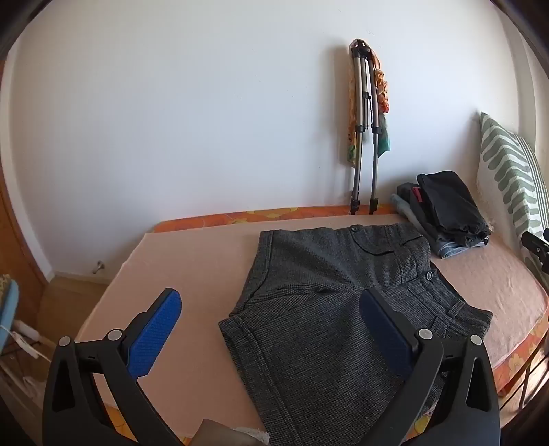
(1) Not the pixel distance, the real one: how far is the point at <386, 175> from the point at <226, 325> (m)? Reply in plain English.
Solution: From the point at <386, 175> to the point at <226, 325> it is 0.617 m.
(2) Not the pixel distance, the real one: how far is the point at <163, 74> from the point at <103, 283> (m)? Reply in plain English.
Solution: From the point at <163, 74> to the point at <103, 283> it is 1.034 m.
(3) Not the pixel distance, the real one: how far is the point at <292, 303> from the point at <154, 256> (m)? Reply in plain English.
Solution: From the point at <292, 303> to the point at <154, 256> it is 0.387 m.
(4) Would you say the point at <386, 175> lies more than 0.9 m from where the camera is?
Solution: no
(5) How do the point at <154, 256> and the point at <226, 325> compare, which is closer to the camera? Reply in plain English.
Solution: Depth-wise, of the point at <154, 256> and the point at <226, 325>, the nearer is the point at <226, 325>.
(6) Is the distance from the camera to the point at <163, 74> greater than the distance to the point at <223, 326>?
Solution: yes
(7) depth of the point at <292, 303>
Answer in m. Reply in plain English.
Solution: Looking through the camera, the point at <292, 303> is about 0.270 m away.
